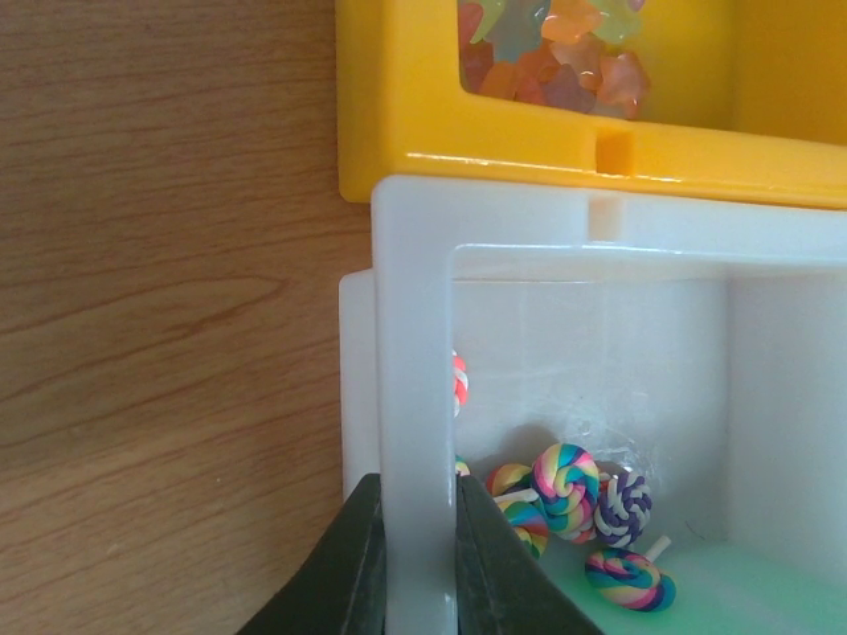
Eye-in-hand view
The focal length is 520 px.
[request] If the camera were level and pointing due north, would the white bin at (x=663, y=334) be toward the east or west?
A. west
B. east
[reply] B.
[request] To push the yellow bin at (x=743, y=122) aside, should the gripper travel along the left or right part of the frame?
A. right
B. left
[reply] A.
